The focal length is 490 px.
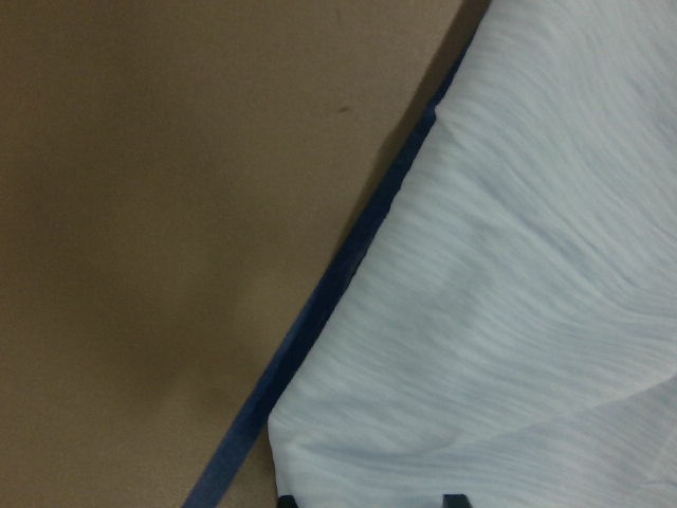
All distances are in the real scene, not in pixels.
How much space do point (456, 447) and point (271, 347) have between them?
0.072 meters

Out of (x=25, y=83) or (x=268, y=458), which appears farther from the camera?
(x=268, y=458)

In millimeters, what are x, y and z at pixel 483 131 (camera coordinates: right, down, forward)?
(47, -40, 159)

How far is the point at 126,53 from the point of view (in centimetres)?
13.6

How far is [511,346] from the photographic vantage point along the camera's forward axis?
17.0 cm

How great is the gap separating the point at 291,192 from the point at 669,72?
0.154 meters

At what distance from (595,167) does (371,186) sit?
0.277 ft

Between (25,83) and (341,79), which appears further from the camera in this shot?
(341,79)

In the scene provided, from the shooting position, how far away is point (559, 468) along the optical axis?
0.189 m

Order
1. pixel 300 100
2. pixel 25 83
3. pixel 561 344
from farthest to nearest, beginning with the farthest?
1. pixel 561 344
2. pixel 300 100
3. pixel 25 83

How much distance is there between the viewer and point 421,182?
0.509 ft

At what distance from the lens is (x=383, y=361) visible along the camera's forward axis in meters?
0.156

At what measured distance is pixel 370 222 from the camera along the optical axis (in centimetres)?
16.5

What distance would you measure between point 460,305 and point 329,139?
0.069 meters

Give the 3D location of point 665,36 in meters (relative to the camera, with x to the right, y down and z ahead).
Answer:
(0.124, -0.083, 0.185)

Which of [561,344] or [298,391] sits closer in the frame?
[298,391]

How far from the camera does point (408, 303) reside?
157 millimetres

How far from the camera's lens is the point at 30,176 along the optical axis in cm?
13.2

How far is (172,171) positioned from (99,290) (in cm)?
4.0

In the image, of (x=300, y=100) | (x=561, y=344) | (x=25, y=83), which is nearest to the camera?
(x=25, y=83)

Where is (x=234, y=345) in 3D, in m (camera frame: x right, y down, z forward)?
(-0.033, 0.028, 0.155)

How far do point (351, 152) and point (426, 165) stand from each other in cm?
2.4

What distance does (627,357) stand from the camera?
0.604 feet
